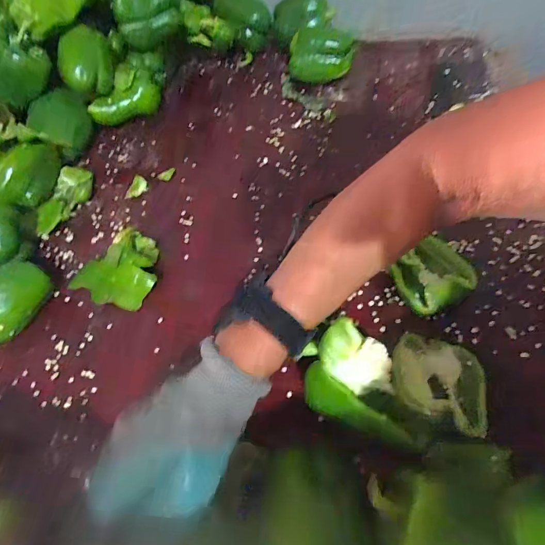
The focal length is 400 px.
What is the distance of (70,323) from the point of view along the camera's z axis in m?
0.42

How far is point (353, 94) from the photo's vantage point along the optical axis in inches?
24.75

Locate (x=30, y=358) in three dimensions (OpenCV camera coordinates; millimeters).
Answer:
(-246, 87, 403)

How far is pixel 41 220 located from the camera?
491 millimetres

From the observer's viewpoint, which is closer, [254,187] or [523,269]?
[523,269]

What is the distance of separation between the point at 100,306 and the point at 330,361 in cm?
25.9

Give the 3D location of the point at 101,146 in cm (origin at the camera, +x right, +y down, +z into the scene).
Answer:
(-24.5, -18.1, 56.9)

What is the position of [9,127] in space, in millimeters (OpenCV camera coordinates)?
(-315, -173, 475)

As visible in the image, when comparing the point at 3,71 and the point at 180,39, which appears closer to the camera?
the point at 3,71

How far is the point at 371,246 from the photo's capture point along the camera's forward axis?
10.93 inches

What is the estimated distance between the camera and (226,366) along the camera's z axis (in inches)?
10.85

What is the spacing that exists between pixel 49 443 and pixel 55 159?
349 mm

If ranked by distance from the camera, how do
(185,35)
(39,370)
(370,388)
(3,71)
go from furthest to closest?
1. (185,35)
2. (3,71)
3. (39,370)
4. (370,388)

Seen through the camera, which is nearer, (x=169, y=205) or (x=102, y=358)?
(x=102, y=358)

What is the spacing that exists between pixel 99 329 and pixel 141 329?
0.04 meters

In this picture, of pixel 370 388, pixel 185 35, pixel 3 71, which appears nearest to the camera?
pixel 370 388

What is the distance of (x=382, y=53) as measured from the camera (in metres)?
0.64

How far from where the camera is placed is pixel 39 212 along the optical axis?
0.49 m

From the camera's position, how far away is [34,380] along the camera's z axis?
388mm

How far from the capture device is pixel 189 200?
503mm

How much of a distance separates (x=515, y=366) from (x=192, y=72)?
1.964 ft

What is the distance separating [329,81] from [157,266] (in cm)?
41.8

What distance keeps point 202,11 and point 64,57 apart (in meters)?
0.21
